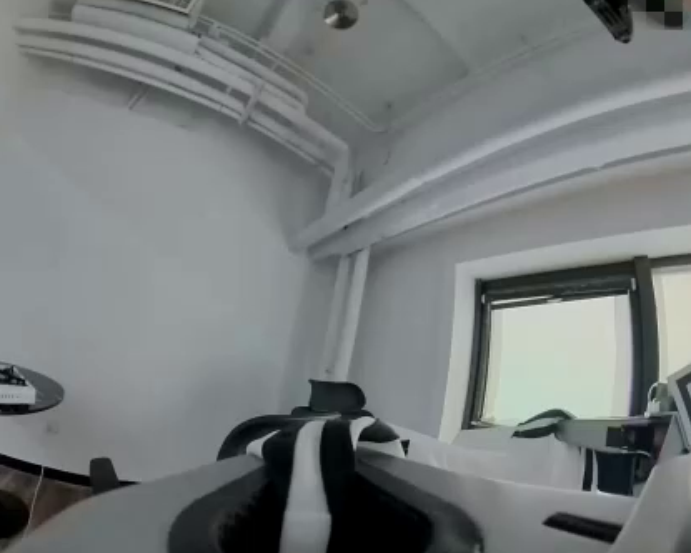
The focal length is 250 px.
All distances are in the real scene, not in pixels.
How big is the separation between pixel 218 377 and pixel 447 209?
1760 mm

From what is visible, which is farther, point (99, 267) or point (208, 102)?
point (208, 102)

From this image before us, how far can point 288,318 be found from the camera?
6.386 feet

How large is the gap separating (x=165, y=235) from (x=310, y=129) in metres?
1.309

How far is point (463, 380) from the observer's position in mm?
1313

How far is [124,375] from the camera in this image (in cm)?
111.7

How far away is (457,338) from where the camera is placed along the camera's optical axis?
51.92 inches

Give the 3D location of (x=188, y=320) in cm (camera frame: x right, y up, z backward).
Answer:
(-104.0, -26.8, -146.2)

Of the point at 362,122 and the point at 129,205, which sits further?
the point at 362,122

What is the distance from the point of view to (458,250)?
4.854ft

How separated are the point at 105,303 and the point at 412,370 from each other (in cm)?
192.8

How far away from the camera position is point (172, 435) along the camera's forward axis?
3.933 ft

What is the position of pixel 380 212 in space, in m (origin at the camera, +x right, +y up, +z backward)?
(0.222, 0.407, -1.606)

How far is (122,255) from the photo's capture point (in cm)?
126.6

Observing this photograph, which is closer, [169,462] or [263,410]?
[169,462]

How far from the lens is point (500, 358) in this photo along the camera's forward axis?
1359 mm

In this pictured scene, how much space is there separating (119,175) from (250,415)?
78.27 inches
